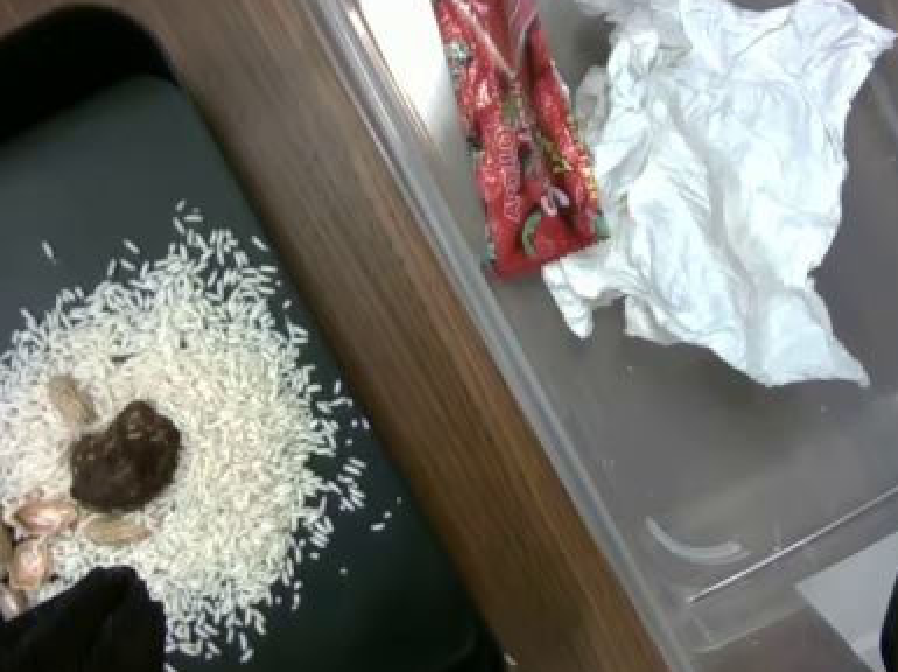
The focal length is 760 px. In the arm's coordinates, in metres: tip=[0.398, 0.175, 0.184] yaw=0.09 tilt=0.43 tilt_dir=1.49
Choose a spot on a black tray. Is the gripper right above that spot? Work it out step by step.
Black tray: at (43, 148)
Going straight down, the gripper lands at: (483, 411)
Error right in the image ≈ -0.158 m
Error up in the image ≈ 0.096 m
Image right, in the arm's axes = (cos(yaw), sin(yaw)) = (cos(0.09), sin(0.09)) = (0.996, 0.090)
Image up, in the arm's axes = (-sin(yaw), cos(yaw)) = (-0.090, 0.996)
Move = error right × image right + error up × image up = -0.158 × (0.996, 0.090) + 0.096 × (-0.090, 0.996) = (-0.166, 0.081) m
New position = tip + move = (0.398, 0.175) + (-0.166, 0.081) = (0.232, 0.256) m
Length of the move = √((-0.166)² + 0.081²) = 0.185 m
Lined up (within 0.02 m)? 0.185 ≥ 0.02, so no
